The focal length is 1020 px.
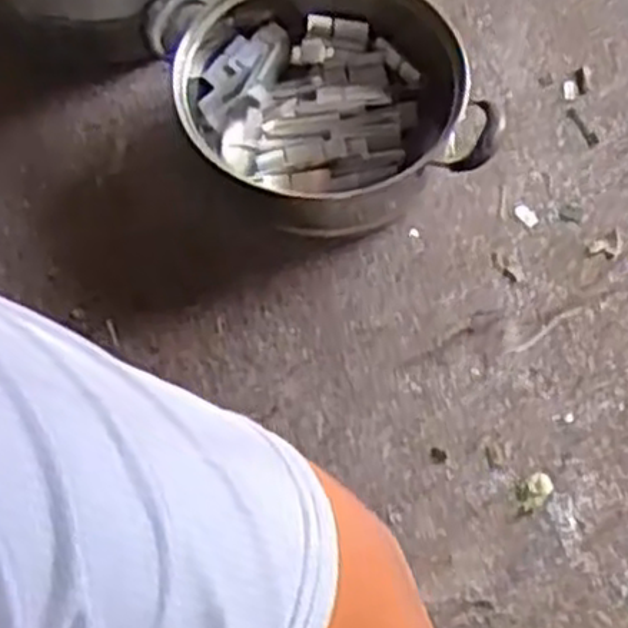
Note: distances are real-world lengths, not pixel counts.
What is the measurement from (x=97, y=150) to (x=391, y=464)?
0.43 metres

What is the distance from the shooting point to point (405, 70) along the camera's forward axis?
1.01 metres

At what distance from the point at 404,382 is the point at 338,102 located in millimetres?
292

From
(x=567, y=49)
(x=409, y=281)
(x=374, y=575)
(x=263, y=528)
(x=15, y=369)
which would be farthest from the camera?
(x=567, y=49)

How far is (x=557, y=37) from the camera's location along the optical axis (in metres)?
1.09

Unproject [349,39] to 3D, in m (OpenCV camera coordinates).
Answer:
(0.037, -0.288, 1.057)

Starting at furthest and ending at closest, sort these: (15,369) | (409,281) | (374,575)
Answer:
(409,281), (374,575), (15,369)

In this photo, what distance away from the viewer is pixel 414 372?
91.2 cm

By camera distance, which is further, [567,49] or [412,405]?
[567,49]

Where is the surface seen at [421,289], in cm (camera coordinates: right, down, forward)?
(10.0, -2.3, 94.5)

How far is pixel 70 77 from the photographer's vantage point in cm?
112.5

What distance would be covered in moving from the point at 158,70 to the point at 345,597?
2.677 feet

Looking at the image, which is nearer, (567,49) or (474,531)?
(474,531)

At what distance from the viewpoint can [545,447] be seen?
2.886ft

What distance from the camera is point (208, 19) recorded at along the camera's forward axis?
100.5 cm

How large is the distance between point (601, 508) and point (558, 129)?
1.286ft

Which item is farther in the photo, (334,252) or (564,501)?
(334,252)

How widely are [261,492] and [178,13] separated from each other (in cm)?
81.4

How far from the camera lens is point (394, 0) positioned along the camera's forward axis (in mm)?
1002

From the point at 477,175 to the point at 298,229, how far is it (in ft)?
0.61

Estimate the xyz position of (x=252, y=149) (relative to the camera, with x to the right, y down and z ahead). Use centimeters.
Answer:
(-6.0, -16.1, 99.7)

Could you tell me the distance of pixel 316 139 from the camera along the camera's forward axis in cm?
99.2

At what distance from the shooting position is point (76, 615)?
0.22 meters
